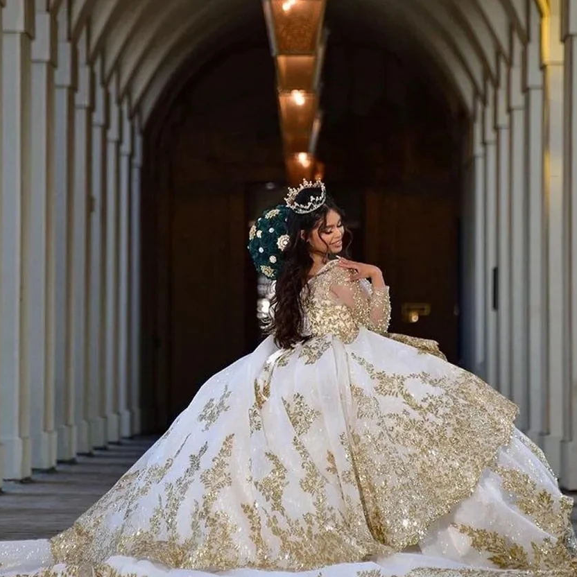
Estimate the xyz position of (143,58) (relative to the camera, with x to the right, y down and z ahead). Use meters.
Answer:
(-2.01, -3.19, 23.34)

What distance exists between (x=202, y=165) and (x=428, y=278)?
13.5 ft

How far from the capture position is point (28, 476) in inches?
539

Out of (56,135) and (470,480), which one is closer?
(470,480)

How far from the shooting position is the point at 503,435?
286 inches

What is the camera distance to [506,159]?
19213mm

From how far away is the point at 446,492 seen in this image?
706 cm

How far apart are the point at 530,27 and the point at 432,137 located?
35.7 feet

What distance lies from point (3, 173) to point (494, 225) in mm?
8642

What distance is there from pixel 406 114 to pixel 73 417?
38.6 feet

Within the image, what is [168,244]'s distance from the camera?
27256mm

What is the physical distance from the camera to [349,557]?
6.83 m

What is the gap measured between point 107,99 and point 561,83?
721cm

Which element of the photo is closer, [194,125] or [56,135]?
[56,135]

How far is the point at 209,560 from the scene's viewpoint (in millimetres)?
6721

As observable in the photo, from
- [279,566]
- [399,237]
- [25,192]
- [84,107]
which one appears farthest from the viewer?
[399,237]

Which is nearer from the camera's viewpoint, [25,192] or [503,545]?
[503,545]

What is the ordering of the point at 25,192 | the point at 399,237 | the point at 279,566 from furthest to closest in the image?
1. the point at 399,237
2. the point at 25,192
3. the point at 279,566

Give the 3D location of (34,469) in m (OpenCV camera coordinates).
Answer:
(-2.25, 1.60, 14.86)

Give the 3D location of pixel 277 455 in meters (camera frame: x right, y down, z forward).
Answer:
(-0.05, 0.70, 7.10)

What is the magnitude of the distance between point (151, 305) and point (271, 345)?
19.2 meters

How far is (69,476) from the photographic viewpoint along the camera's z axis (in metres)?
14.3

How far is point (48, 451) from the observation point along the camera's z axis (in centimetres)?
1498
